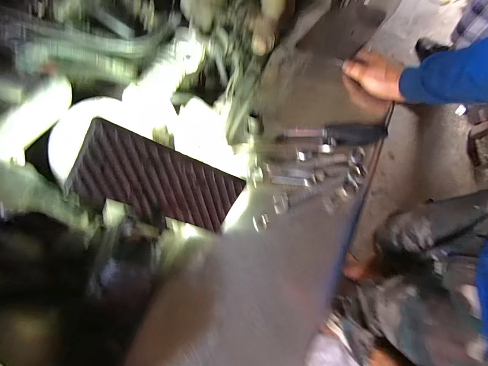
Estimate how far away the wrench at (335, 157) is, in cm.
46.9
